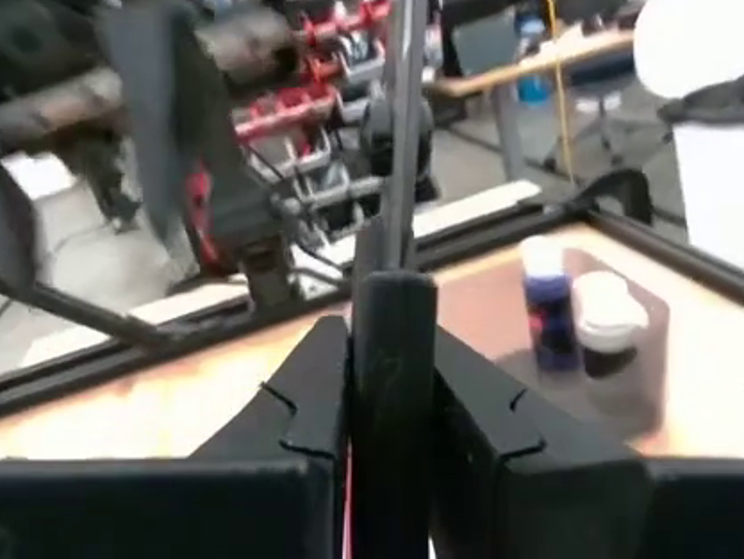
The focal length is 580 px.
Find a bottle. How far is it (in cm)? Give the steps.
Location: (546, 283)
Edge pixels: (541, 236), (557, 372)
Size in pixels = √((557 − 541)² + (372 − 236)²) = 137 px
Actual size ≈ 10.9 cm
Depth = focal length × actual size / size in pixels = 580 × 10.9 / 137 = 46.1 cm
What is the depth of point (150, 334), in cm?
64.7
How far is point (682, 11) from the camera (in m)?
1.845
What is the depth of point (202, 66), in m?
0.198
